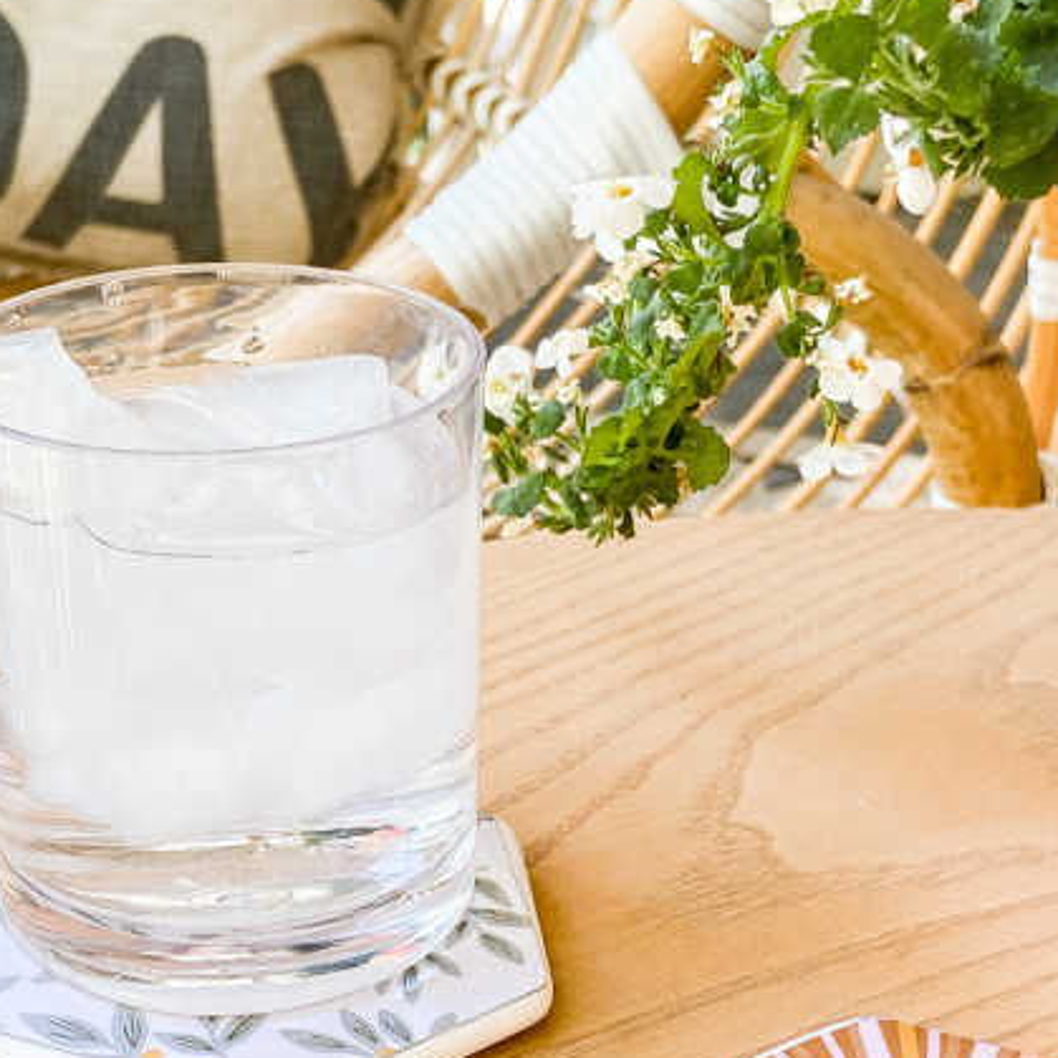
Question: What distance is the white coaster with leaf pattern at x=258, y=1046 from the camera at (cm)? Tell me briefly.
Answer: Depth: 54.1 cm.

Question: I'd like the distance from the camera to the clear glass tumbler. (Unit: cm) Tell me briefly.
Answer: 52.7 cm from the camera.

